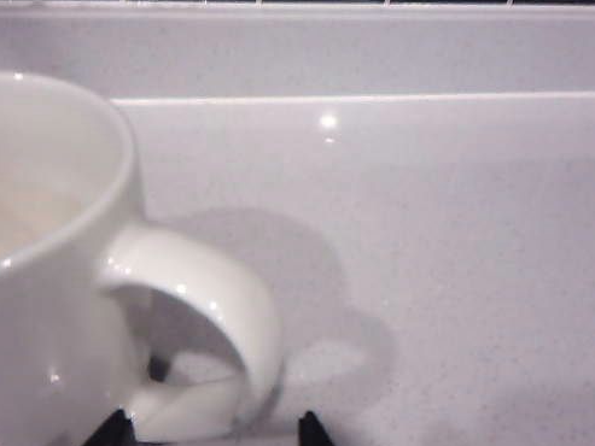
distance camera to pixel [563, 344] = 21.0cm.
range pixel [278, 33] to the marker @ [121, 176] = No marker in this image.
distance camera to the mug @ [0, 281] = 9.7cm.
